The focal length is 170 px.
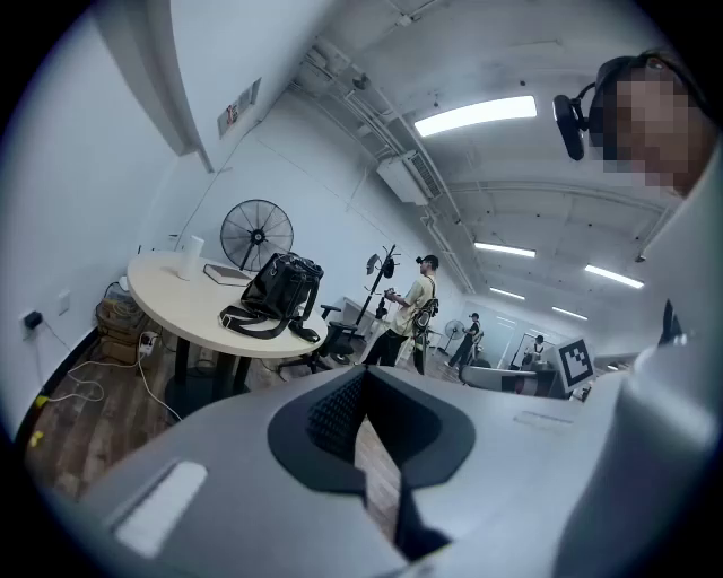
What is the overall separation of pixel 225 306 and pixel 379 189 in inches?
117.27

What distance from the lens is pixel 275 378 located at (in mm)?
1236

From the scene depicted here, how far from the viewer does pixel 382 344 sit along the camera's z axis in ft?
6.387

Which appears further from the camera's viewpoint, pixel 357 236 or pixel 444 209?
pixel 444 209

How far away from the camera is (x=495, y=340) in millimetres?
4621

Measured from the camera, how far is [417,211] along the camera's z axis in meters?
3.523

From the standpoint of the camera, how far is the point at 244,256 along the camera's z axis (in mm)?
1645

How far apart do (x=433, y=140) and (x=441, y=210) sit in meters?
1.441

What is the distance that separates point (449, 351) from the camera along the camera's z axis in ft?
15.165

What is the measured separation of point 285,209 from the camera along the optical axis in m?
2.032

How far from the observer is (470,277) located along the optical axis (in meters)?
5.118

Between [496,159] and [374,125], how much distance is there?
1.786 metres

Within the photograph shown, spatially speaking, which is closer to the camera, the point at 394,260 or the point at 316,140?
the point at 316,140

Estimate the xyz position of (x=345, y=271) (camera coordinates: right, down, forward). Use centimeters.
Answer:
(-31.5, -18.2, 285.7)

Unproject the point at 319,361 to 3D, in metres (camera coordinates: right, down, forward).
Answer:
(-0.443, 0.794, 1.570)

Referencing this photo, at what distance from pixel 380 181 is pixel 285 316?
297.0 cm

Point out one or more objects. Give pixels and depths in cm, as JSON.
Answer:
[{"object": "bag", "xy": [281, 288], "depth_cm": 58.3}]

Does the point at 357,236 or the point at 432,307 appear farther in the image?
the point at 357,236
